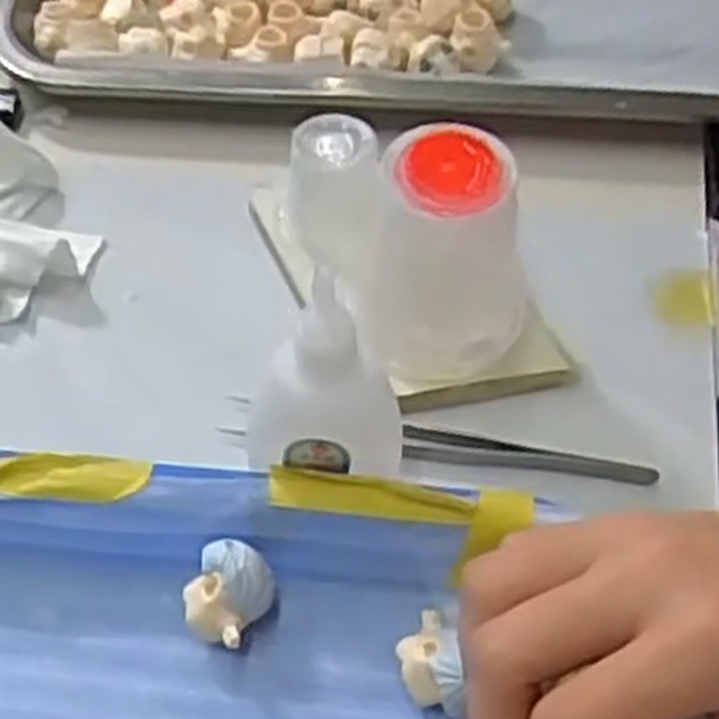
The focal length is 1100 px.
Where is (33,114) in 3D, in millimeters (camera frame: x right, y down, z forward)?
(-128, -95, 442)

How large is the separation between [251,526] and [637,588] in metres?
0.110

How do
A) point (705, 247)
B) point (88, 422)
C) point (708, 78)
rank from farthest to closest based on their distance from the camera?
1. point (708, 78)
2. point (705, 247)
3. point (88, 422)

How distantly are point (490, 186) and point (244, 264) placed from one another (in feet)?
0.369

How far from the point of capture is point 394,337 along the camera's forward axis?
361 millimetres

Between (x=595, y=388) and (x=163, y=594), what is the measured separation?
15.6 cm

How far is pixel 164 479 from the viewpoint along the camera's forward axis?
306 millimetres

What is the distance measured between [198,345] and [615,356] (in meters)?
0.141

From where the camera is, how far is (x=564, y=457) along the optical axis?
34.5cm

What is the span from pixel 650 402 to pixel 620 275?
0.054m

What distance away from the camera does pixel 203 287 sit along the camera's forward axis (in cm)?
39.2

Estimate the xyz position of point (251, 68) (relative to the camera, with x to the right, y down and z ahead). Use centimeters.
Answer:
(-4.2, -10.9, 43.5)

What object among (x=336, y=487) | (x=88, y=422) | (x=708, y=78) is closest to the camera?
(x=336, y=487)

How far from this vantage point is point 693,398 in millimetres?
368

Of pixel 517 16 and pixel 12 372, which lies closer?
pixel 12 372

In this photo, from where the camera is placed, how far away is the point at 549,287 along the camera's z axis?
0.393 m

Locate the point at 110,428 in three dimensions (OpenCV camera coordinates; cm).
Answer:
(-8.2, 2.3, 36.0)

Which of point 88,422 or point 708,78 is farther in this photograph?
point 708,78

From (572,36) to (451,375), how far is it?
186mm

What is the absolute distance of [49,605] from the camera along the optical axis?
1.023 feet

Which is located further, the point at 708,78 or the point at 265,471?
the point at 708,78

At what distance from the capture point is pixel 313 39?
444 mm

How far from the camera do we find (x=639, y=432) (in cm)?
35.7
